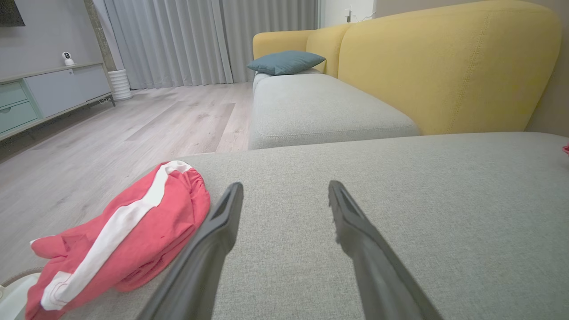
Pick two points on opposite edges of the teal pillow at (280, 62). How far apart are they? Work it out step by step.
Real size ≈ 64.3 cm
Edge pixels: (247, 65), (324, 59)
Size in the image = √((324 - 247)² + (65 - 59)²) = 77 px
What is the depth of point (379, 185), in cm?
33.2
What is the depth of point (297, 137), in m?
0.657
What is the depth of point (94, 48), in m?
2.561
